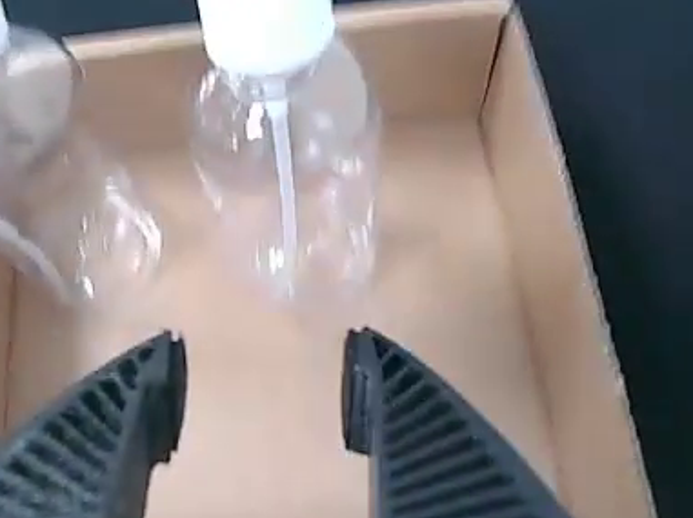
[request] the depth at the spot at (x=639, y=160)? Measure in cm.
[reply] 24.6
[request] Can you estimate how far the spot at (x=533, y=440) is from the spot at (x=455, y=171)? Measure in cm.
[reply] 7.6
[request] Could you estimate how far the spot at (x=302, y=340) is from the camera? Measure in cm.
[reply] 22.8
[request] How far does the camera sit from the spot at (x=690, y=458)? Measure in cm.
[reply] 22.2
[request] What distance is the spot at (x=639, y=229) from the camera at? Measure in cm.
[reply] 24.0
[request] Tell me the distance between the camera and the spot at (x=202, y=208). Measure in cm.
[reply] 24.2
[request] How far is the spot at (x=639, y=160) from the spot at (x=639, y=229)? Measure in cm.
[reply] 2.1
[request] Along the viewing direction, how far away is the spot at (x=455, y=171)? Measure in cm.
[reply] 24.1
